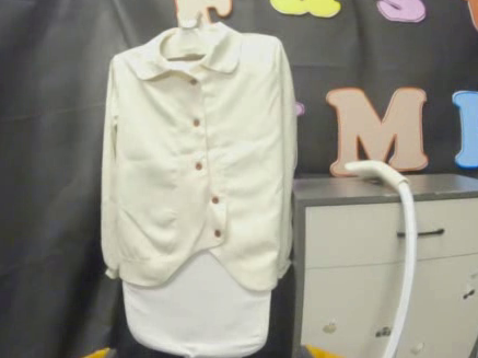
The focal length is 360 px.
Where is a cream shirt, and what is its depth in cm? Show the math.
Pixel: (199, 120)
Opposite edges: (103, 151), (296, 159)
Span in the image = sqrt((296 - 103)**2 + (159 - 151)**2) = 193 px
Physical span ~ 42.0 cm
Depth = focal length * physical span / span in the image = 360 * 42.0 / 193 = 78.3 cm
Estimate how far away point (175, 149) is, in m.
0.740
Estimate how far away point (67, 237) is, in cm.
84.9
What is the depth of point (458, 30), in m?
0.898
